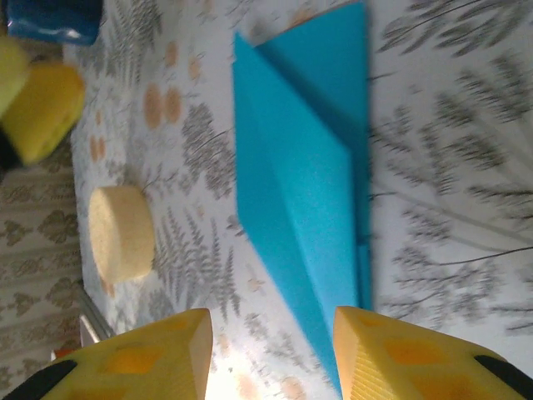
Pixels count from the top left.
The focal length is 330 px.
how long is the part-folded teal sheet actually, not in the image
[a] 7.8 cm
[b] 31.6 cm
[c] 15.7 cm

[c]

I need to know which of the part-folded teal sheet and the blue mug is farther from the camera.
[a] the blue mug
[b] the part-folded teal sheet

[a]

